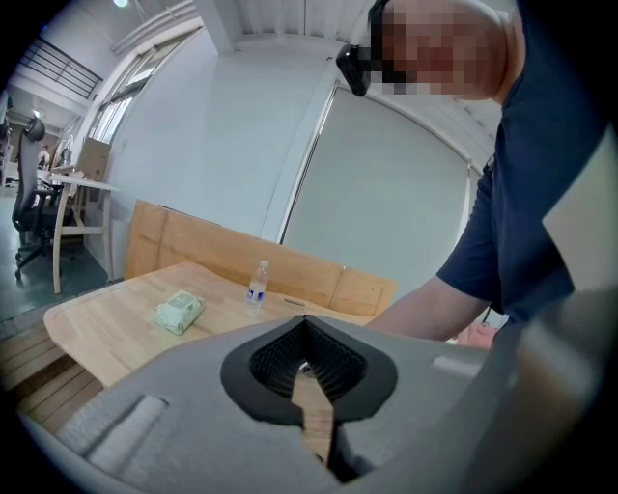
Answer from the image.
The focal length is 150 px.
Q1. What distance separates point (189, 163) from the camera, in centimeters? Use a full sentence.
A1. The distance between the lens and point (189, 163) is 80.0 centimeters.

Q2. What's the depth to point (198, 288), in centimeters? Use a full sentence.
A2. Looking through the camera, point (198, 288) is about 57.5 centimeters away.

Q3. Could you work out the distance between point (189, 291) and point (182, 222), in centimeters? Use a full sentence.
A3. In the real scene, point (189, 291) and point (182, 222) are separated by 55.2 centimeters, point to point.

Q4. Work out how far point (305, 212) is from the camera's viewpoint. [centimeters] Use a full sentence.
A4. In camera coordinates, point (305, 212) has a depth of 104.8 centimeters.

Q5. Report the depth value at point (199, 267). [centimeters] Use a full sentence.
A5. The camera sees point (199, 267) at a depth of 76.4 centimeters.

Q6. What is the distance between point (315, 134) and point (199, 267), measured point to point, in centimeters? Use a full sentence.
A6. A straight line from point (315, 134) to point (199, 267) would be 125.6 centimeters long.

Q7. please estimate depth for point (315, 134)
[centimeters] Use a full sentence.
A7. From the lens, point (315, 134) is about 97.7 centimeters away.

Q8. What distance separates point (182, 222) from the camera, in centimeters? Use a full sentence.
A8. The range from the camera to point (182, 222) is 78.6 centimeters.

